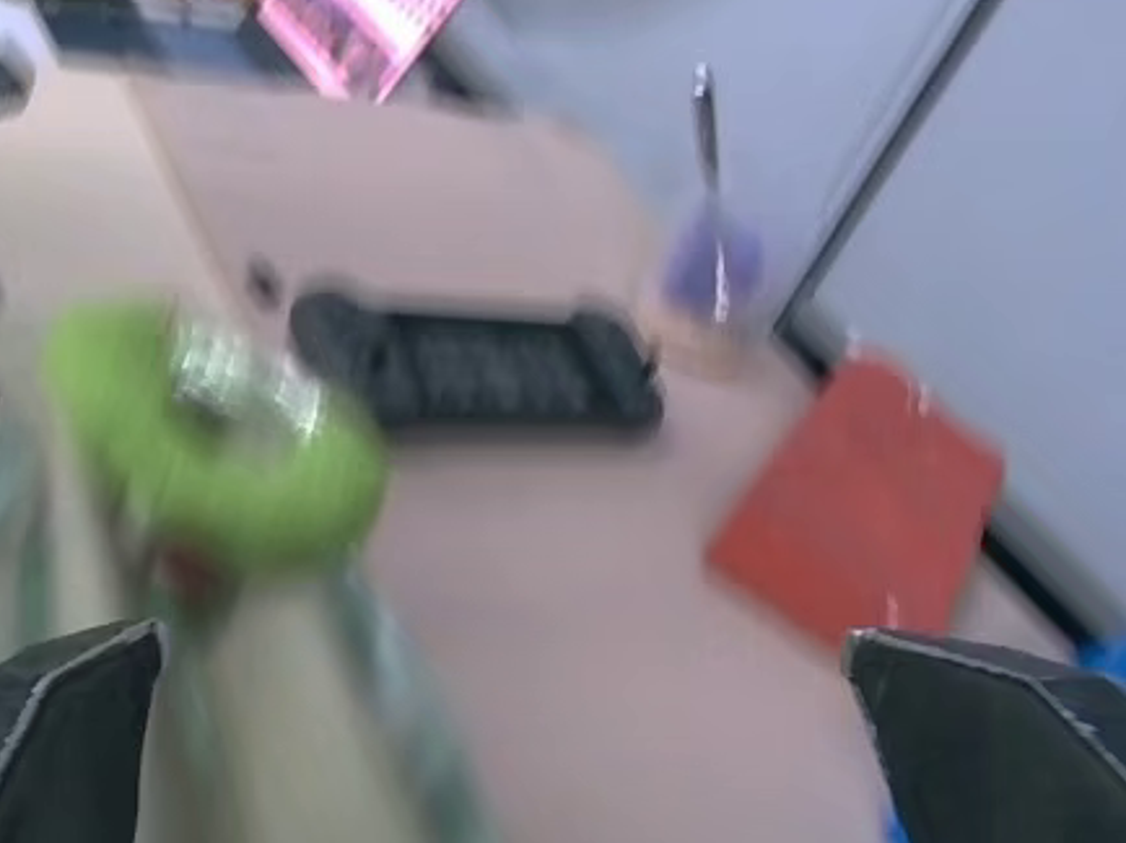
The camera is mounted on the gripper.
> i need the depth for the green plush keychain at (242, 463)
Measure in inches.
8.4
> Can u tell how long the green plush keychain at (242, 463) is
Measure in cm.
8.0
